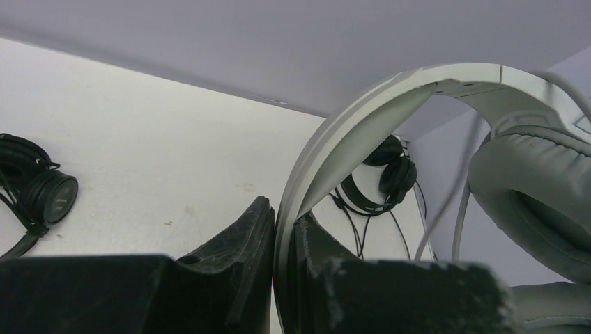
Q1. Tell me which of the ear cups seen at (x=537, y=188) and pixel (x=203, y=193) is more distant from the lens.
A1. In this photo, of the ear cups seen at (x=537, y=188) and pixel (x=203, y=193), the more distant one is pixel (x=203, y=193).

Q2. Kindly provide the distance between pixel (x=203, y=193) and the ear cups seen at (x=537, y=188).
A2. A string stretched from pixel (x=203, y=193) to the ear cups seen at (x=537, y=188) would measure 47.8 centimetres.

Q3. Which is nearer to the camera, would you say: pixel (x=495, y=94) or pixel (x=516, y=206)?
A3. Between pixel (x=516, y=206) and pixel (x=495, y=94), the nearer to the camera turns out to be pixel (x=495, y=94).

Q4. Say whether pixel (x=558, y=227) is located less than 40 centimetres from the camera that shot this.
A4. Yes.

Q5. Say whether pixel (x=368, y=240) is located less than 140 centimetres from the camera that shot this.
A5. Yes.

